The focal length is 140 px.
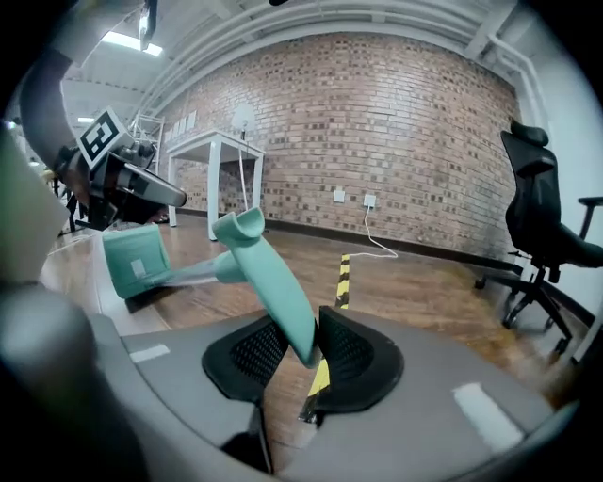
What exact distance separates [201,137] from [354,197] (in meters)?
1.276

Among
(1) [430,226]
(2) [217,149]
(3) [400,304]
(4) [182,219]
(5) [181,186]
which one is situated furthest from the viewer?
(5) [181,186]

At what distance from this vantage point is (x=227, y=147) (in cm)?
90.1

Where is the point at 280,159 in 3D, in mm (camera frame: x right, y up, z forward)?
(-230, 765, 1253)

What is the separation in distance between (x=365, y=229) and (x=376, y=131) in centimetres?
85.2

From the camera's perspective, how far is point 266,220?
143.8cm

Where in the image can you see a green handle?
[269, 281]

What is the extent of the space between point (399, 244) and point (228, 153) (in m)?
1.705

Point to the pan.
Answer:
(135, 264)

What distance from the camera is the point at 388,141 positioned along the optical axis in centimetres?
94.2

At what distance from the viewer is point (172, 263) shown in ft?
1.864

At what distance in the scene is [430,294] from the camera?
1.706ft

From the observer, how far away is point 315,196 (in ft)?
4.074

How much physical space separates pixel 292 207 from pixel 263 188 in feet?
1.235

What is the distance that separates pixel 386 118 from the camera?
34.87 inches

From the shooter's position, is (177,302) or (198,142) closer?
(177,302)

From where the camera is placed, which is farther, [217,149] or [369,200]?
[369,200]

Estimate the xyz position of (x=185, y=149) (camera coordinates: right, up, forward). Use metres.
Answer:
(-0.980, 0.742, 0.850)

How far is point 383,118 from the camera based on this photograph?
894 millimetres
